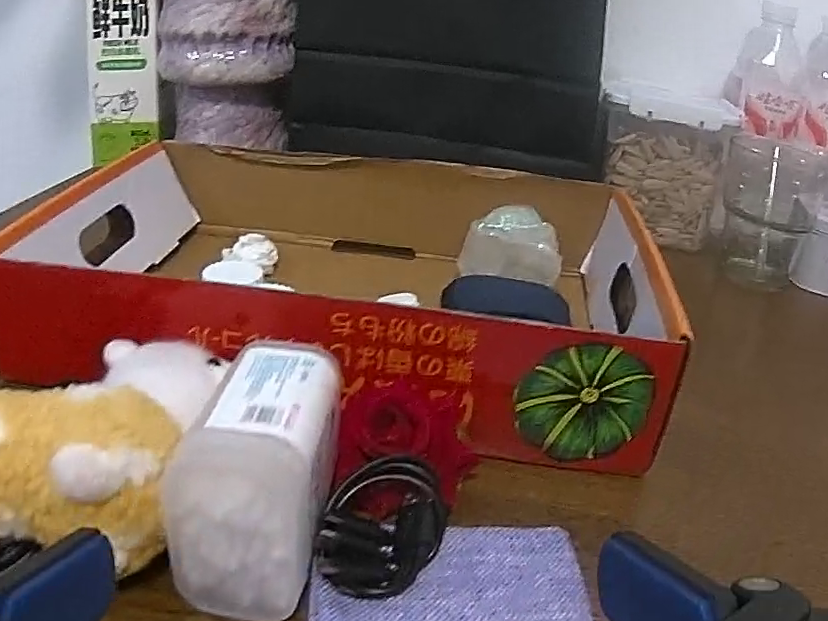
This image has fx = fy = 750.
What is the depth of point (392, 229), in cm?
52.0
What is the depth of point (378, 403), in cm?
29.4
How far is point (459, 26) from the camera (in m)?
0.55
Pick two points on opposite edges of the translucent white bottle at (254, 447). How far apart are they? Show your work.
Physical span: about 9.9 cm
Endpoints: (214, 613), (280, 343)
Span in pixels = sqrt((280 - 214)^2 + (613 - 343)^2) = 278 px
